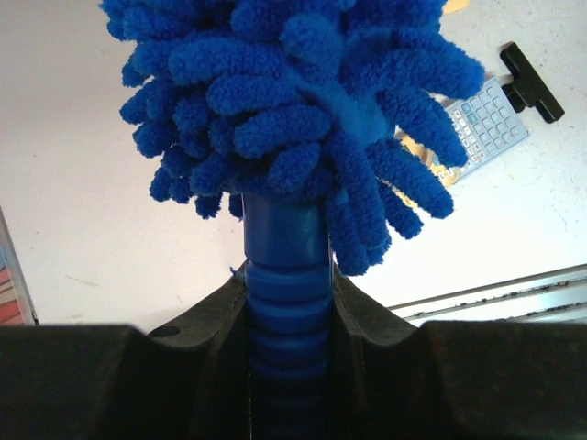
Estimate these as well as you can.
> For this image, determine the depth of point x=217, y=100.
78 mm
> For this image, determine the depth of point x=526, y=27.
400 mm
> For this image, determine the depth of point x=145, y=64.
84 mm
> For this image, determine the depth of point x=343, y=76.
84 mm
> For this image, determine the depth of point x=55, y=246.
449 mm
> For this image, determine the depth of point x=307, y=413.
107 mm
